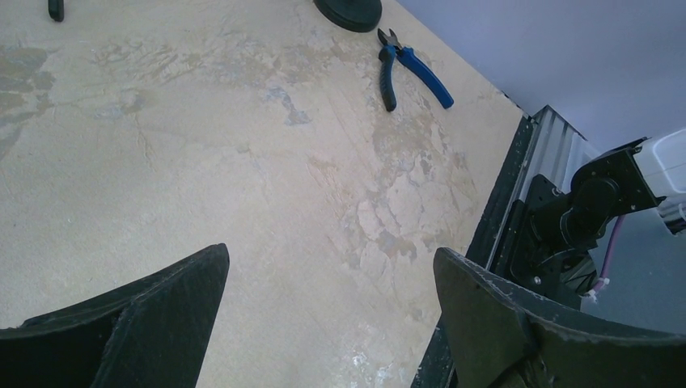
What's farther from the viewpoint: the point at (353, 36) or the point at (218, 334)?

the point at (353, 36)

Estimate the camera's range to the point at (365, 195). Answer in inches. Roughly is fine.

15 inches

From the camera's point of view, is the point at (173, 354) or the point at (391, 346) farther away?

the point at (391, 346)

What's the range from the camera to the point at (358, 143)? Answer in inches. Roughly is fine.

16 inches

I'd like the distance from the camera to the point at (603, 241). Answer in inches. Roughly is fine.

20 inches

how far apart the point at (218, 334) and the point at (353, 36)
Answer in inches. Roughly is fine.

17 inches

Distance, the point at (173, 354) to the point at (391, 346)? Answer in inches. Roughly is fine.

10 inches

